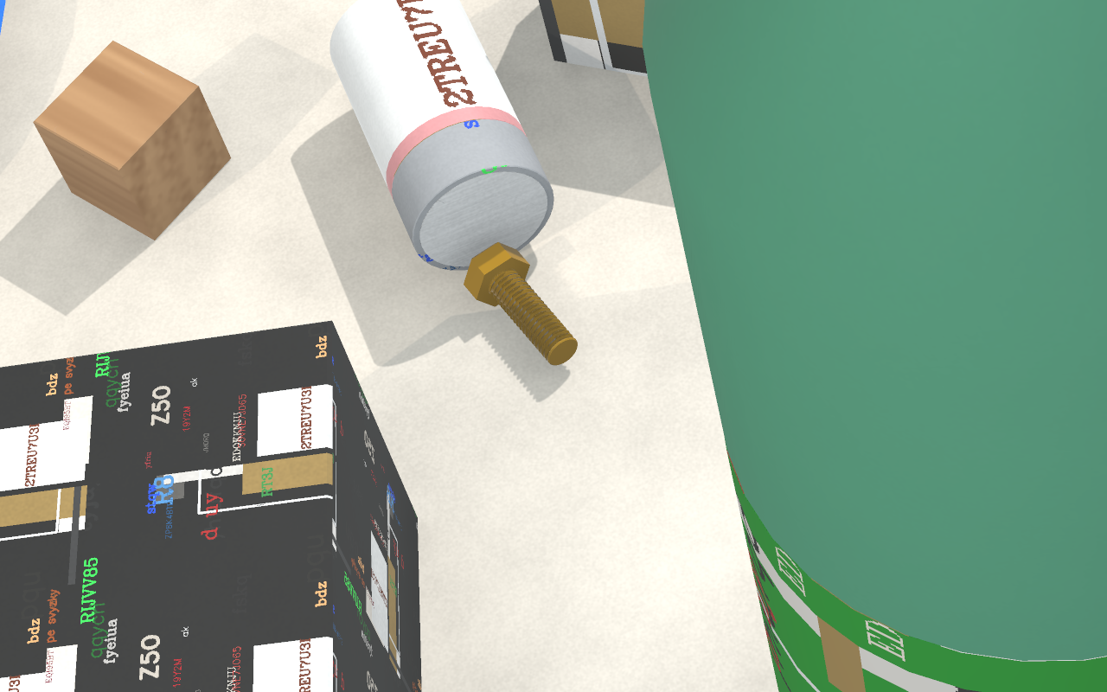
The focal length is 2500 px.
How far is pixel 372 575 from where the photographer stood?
1.541 ft

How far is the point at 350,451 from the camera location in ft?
1.527

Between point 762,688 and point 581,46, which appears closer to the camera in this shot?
point 762,688

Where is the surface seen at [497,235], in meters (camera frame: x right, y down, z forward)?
(-0.012, -0.024, 0.553)

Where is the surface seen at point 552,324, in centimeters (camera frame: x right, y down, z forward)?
(0.0, -0.5, 53.8)

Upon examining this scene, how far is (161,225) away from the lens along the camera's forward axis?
580 mm

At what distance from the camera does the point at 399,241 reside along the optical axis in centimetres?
56.9

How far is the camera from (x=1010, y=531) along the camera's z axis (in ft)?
0.954

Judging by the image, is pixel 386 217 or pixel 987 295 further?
pixel 386 217

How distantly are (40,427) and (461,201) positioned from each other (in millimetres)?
117

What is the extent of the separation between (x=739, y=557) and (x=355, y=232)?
0.412 feet

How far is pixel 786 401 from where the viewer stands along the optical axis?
11.49 inches

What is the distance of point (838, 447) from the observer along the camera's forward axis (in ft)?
0.954

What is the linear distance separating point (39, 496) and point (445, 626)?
97 millimetres

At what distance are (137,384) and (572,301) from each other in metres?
0.121

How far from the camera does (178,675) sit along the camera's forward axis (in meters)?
0.428

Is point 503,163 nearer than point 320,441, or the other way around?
point 320,441
